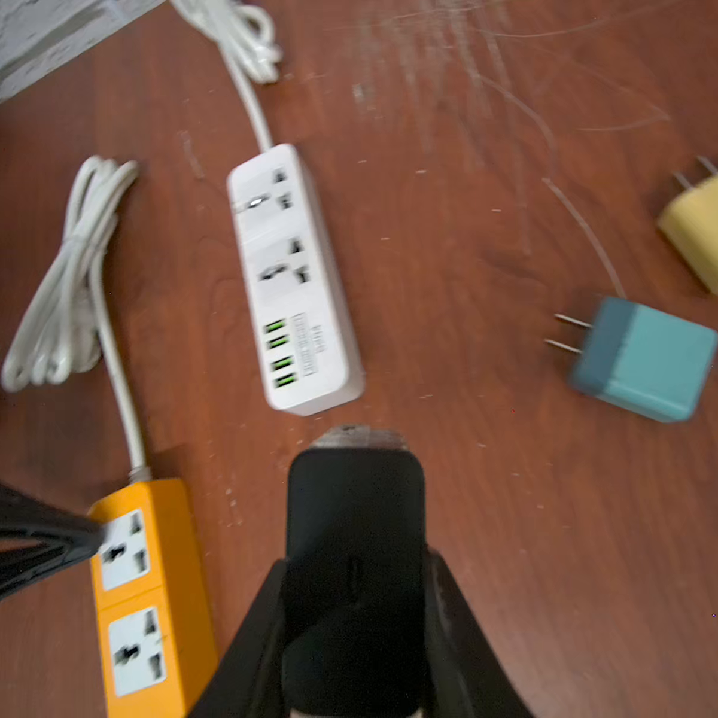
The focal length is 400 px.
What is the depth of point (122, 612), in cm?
22.4
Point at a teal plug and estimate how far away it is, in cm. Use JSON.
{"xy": [641, 365], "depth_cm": 17.5}
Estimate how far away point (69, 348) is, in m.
0.276
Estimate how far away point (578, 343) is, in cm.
20.8
